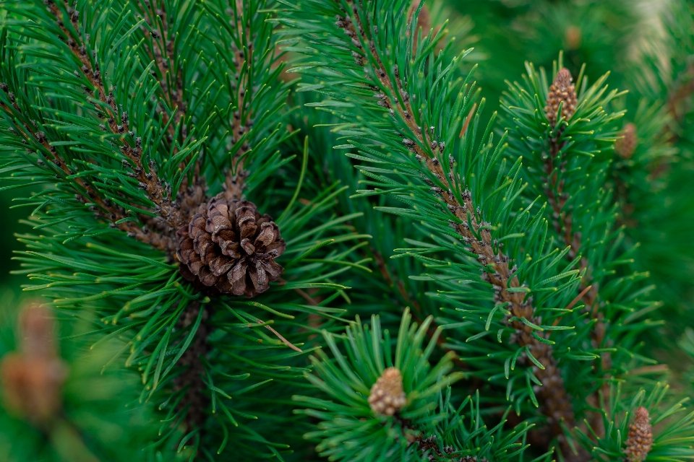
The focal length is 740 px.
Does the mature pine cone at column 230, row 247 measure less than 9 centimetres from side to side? yes
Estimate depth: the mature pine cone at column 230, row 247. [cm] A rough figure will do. It's roughly 26 centimetres from the lens.
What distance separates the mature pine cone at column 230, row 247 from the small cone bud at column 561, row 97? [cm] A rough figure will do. I'd say 14 centimetres.
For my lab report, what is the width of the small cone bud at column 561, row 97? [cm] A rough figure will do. That'd be about 1 centimetre.
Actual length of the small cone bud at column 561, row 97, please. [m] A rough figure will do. I make the small cone bud at column 561, row 97 about 0.02 metres.
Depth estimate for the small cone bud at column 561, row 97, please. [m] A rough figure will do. 0.28 metres or so.
